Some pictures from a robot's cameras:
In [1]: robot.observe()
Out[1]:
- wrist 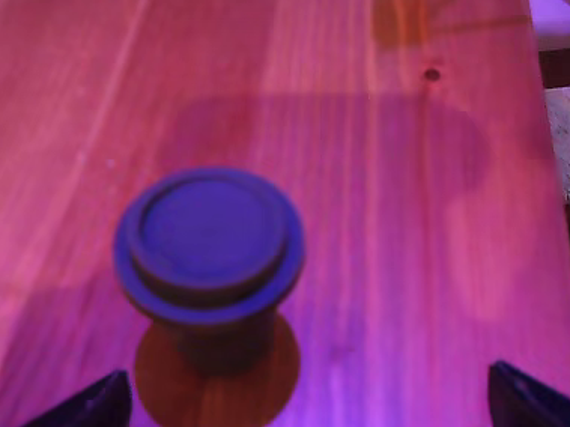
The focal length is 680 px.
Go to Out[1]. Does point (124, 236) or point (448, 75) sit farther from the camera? point (448, 75)
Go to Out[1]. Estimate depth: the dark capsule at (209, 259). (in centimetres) 12.1
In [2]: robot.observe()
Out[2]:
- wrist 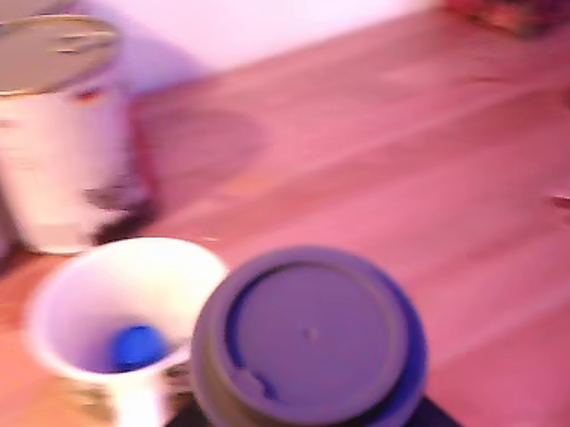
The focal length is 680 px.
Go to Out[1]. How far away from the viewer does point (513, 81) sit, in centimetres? 21.1
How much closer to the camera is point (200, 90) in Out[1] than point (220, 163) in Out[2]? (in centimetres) 32.6
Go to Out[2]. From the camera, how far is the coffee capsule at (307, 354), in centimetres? 9.4
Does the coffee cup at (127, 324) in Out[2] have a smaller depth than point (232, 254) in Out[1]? nope
